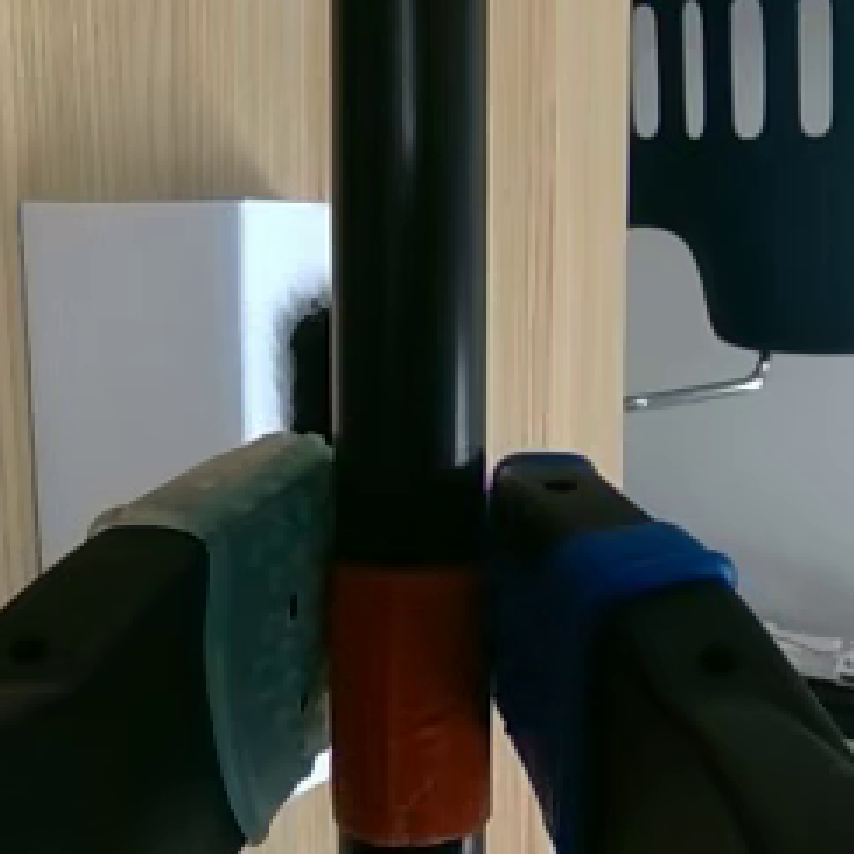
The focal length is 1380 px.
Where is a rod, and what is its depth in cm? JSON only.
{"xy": [414, 155], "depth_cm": 11.5}
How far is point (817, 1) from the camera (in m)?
1.05
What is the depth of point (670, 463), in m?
2.03
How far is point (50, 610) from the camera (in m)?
0.09
